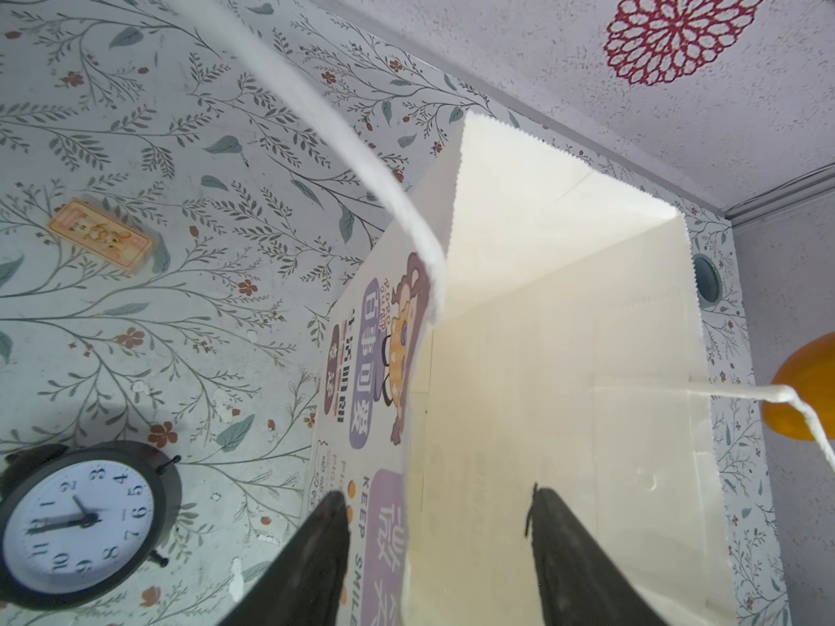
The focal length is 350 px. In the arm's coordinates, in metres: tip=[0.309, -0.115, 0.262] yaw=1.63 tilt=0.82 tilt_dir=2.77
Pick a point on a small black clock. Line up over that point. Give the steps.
Small black clock: at (85, 514)
Spot straight below the gripper: (325, 440)
Error right in the picture ~ -0.149 m
Error up in the picture ~ -0.035 m
Picture right, in the arm's axes = (cos(yaw), sin(yaw)) = (cos(1.63), sin(1.63)) = (-0.059, 0.998)
Picture up, in the arm's axes = (-sin(yaw), cos(yaw)) = (-0.998, -0.059)
Move = error right * picture right + error up * picture up = -0.149 * (-0.059, 0.998) + (-0.035) * (-0.998, -0.059) = (0.044, -0.147) m
New position = tip + move = (0.309, -0.115) + (0.044, -0.147) = (0.353, -0.262) m
Length of the move = sqrt(0.044**2 + (-0.147)**2) = 0.153 m
Lined up already (within 0.02 m)? 0.153 >= 0.02, so no
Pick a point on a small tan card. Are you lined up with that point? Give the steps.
Small tan card: at (82, 225)
Spot straight below the gripper: (325, 440)
Error right in the picture ~ -0.192 m
Error up in the picture ~ 0.156 m
Picture right, in the arm's axes = (cos(yaw), sin(yaw)) = (cos(1.63), sin(1.63)) = (-0.059, 0.998)
Picture up, in the arm's axes = (-sin(yaw), cos(yaw)) = (-0.998, -0.059)
Move = error right * picture right + error up * picture up = -0.192 * (-0.059, 0.998) + 0.156 * (-0.998, -0.059) = (-0.144, -0.201) m
New position = tip + move = (0.309, -0.115) + (-0.144, -0.201) = (0.165, -0.316) m
Length of the move = sqrt((-0.144)**2 + (-0.201)**2) = 0.247 m
Lined up (within 0.02 m)? 0.247 >= 0.02, so no
